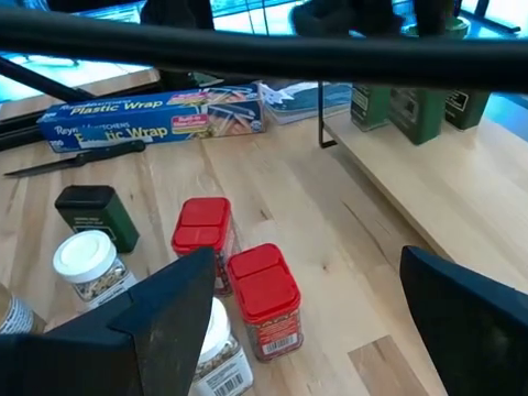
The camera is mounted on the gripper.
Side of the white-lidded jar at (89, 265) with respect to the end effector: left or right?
left
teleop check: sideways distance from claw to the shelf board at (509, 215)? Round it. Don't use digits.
right by twenty-two centimetres
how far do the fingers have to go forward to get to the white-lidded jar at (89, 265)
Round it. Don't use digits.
fourteen centimetres
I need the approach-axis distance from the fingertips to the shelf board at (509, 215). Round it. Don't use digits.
twenty-three centimetres
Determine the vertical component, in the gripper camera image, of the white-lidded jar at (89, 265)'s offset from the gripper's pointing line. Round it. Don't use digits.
down by nine centimetres
